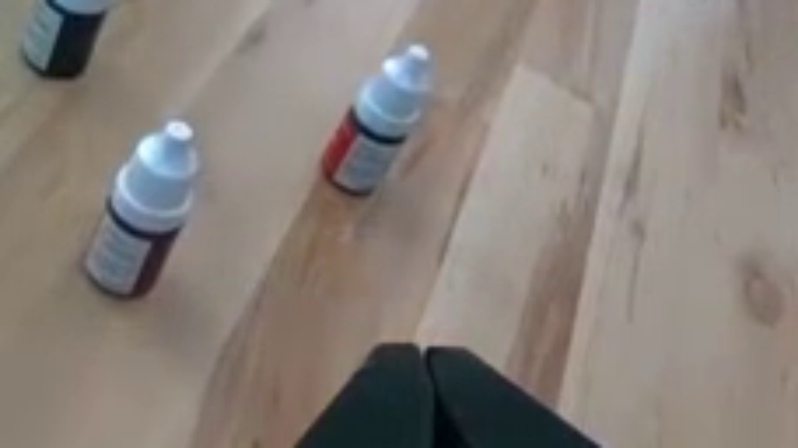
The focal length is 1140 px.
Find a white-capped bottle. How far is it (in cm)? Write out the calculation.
Position in the image: (369, 141)
Opposite edges: (337, 187), (426, 48)
Apparent size = √((426 - 337)² + (187 - 48)²) = 165 px
True size ≈ 4.9 cm
Distance = focal length × true size / apparent size = 1140 × 4.9 / 165 = 33.9 cm
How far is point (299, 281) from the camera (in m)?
0.309
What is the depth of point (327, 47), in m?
0.395
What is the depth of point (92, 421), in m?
0.253
